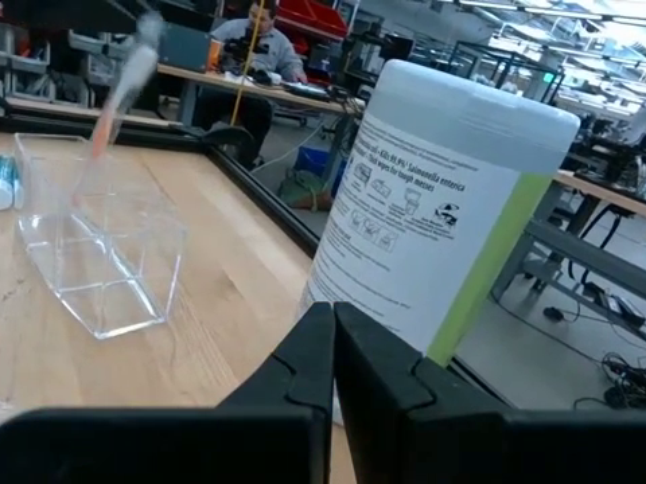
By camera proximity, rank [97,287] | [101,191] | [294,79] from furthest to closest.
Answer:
[294,79] > [101,191] > [97,287]

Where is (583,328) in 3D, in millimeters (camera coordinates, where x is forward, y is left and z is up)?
(2749, -1567, -525)

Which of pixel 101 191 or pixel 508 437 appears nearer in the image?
pixel 508 437

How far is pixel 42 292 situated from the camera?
11.69 inches

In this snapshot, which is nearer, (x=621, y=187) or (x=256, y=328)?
(x=256, y=328)

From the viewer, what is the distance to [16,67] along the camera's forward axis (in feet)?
5.69

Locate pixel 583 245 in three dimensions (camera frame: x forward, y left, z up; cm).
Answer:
(239.4, -136.3, -1.8)

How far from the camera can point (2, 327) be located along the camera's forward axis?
257mm

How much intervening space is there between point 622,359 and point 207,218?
276.3cm

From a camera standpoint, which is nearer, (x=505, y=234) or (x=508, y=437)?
(x=508, y=437)

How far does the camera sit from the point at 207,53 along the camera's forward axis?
212.7cm

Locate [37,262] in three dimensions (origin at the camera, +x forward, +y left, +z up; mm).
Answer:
(323, 224, -16)

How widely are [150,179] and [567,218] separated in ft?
9.68

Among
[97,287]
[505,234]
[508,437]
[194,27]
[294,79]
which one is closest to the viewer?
[508,437]

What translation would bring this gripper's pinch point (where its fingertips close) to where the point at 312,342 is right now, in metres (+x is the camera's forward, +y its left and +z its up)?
(-0.029, 0.004, 0.001)

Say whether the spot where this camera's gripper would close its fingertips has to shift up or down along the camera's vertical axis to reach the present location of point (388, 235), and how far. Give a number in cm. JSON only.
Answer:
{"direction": "up", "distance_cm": 2.2}

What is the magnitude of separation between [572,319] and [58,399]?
312.9cm

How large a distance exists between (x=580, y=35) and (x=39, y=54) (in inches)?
183.56

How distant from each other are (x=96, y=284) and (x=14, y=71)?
195.7cm

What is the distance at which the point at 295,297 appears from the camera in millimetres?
403

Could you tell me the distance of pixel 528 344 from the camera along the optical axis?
2.36 meters

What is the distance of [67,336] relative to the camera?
269mm

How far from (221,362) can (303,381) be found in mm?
248

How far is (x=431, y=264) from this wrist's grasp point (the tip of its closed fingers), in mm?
129

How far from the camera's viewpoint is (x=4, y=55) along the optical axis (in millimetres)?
1678

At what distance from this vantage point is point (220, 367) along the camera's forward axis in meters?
0.29

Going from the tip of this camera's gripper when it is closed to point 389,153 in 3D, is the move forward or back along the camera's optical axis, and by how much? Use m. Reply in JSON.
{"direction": "forward", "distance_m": 0.113}
